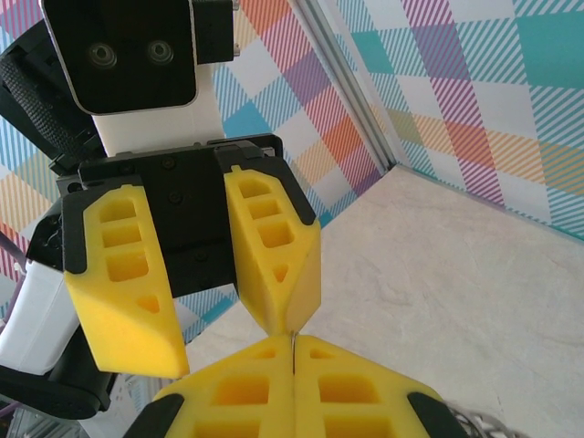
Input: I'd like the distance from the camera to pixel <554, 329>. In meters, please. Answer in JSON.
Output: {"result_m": 0.473}
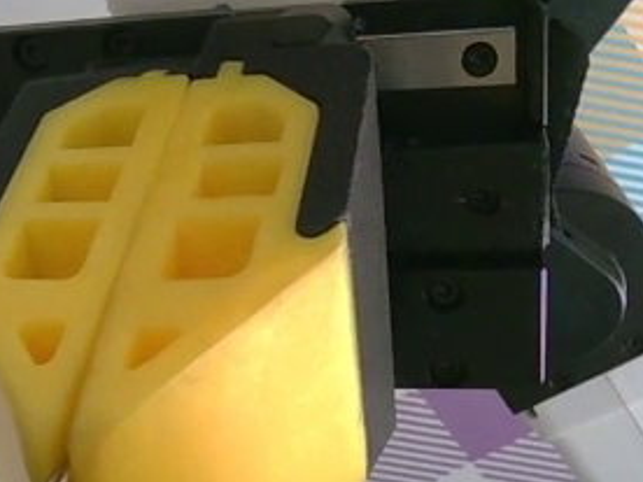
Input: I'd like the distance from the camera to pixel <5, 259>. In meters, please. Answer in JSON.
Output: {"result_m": 0.104}
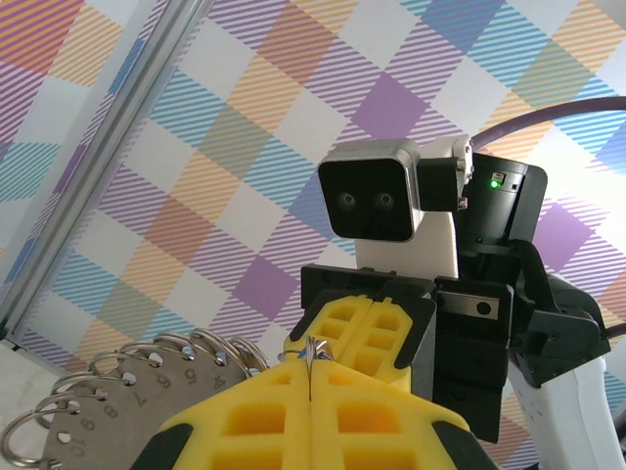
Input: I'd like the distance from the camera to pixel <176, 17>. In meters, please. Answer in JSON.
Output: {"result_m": 0.546}
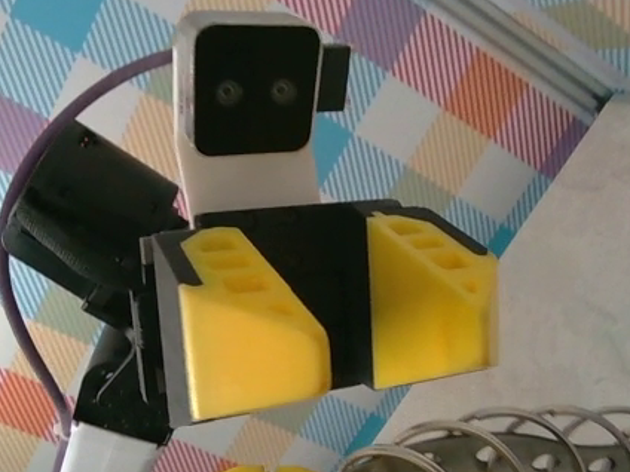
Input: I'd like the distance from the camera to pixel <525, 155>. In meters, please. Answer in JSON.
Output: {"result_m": 0.853}
